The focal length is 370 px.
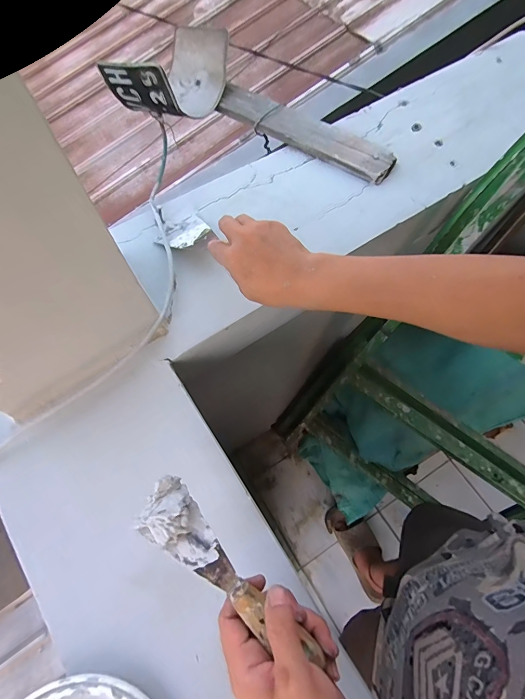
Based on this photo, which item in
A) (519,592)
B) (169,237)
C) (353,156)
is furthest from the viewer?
(353,156)

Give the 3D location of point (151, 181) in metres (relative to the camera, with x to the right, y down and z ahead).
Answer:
(-0.619, -0.938, 2.057)

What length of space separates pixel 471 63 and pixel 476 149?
0.717 ft

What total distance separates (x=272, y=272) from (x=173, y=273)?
177 mm

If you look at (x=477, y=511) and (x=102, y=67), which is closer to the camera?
(x=102, y=67)

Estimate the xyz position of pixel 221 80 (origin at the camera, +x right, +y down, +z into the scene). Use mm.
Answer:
(-67, -440, 604)

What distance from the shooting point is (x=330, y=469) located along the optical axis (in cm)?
111.1

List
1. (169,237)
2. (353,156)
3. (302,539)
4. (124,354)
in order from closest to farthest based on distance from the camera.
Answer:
(124,354)
(169,237)
(353,156)
(302,539)

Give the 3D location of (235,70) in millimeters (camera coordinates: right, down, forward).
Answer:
(-176, -1797, 2377)

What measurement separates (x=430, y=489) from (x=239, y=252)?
1.210m

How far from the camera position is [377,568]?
3.502 feet

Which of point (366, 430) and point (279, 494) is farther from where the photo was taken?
point (279, 494)

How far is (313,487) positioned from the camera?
1.218m

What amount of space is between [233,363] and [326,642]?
99.8cm

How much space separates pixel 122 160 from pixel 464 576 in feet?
8.108

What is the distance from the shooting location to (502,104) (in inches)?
23.44

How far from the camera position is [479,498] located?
3.884 ft

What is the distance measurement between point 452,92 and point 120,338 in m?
0.664

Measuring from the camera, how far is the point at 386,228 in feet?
1.669

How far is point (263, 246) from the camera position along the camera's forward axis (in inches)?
13.54

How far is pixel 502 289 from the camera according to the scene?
27.0 cm

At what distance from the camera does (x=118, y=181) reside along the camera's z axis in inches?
82.76

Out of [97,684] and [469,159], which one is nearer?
[97,684]
